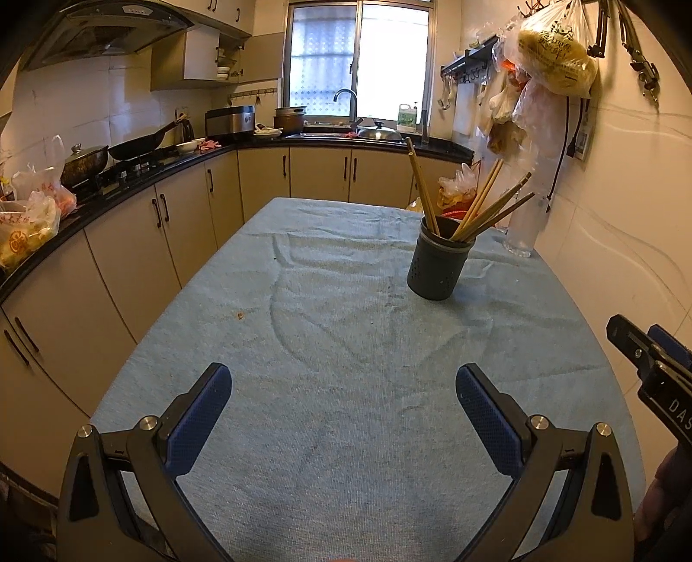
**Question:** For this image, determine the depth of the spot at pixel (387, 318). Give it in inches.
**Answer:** Approximately 13.1 in.

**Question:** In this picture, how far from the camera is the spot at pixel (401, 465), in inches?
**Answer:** 7.4 in from the camera.

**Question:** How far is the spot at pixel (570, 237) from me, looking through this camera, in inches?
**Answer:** About 20.7 in.

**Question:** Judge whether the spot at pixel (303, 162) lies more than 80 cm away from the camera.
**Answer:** Yep.

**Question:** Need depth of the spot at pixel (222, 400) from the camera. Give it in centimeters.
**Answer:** Maybe 9.6 cm.

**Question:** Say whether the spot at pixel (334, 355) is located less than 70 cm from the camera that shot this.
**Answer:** Yep.

